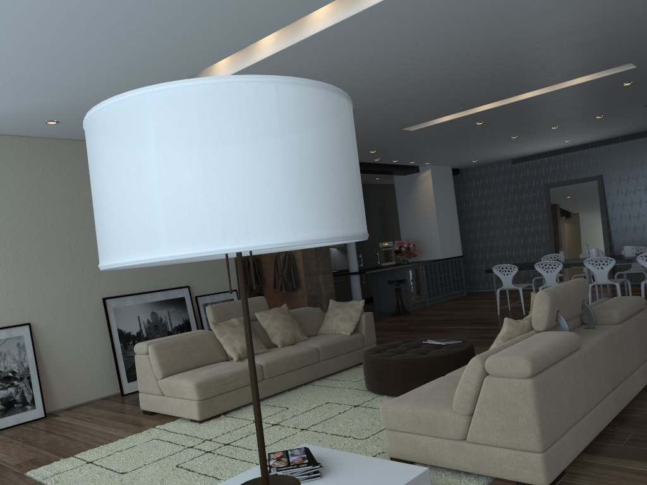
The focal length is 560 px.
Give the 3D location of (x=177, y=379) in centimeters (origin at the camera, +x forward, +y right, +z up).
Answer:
(501, -131, -122)

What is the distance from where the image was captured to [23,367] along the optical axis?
18.9 ft

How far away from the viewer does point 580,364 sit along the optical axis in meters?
3.28

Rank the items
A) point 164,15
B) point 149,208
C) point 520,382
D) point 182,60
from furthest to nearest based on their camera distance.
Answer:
point 182,60
point 164,15
point 520,382
point 149,208

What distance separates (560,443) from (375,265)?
11.2 m

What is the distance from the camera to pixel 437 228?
12.2m

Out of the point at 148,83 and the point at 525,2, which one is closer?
the point at 525,2

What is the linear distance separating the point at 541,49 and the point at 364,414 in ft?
12.1

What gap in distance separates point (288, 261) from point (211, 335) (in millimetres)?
4202

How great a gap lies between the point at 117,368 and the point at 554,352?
5009mm

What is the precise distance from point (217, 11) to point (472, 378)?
9.11 feet

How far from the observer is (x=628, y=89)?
729 cm

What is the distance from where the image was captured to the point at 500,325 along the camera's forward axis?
8.16 m

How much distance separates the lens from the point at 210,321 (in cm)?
586

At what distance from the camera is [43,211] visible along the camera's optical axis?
6138mm

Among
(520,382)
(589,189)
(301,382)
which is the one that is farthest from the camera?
(589,189)

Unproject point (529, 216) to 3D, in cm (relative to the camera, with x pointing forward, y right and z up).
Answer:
(1268, 465, 59)

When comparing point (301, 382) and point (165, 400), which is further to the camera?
point (301, 382)

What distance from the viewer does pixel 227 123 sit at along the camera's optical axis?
116 centimetres

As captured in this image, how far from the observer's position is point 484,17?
4.31 meters

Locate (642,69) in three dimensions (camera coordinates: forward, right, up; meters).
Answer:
(6.37, 3.62, 1.97)

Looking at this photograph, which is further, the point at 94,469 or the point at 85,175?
the point at 85,175

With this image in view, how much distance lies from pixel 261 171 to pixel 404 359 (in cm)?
392
